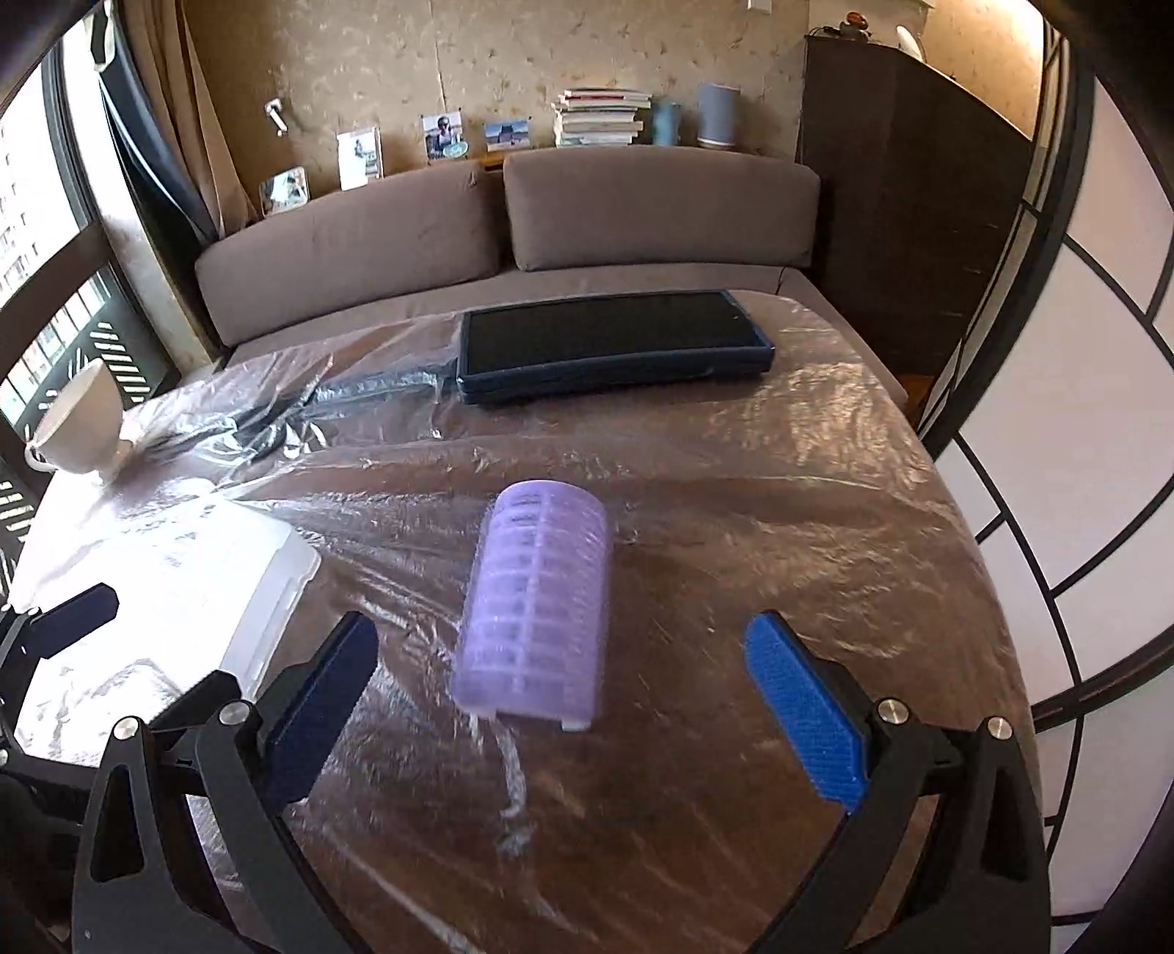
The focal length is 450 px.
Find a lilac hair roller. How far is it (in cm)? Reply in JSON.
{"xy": [536, 610], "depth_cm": 11.1}
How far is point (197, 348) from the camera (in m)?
1.02
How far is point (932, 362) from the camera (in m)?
1.31
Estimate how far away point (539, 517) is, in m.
0.13
